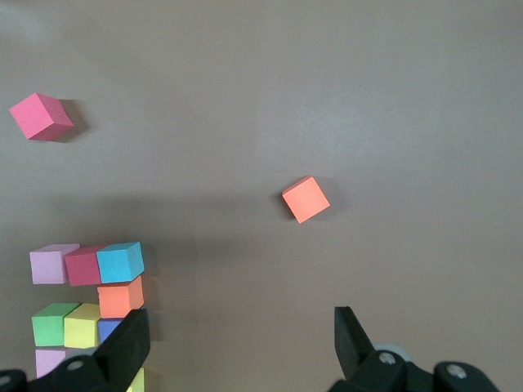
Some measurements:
how far forward must the claw go to be level with the orange block at pixel x=306, y=199
In cm, please.
38.9

My fingers vs the orange block at pixel x=306, y=199: how far apart, left to right, in cm?
8.9 to the right

Vertical misalignment, gripper frame, to the orange block at pixel x=306, y=199: how much and which way, in cm?
1.1 up

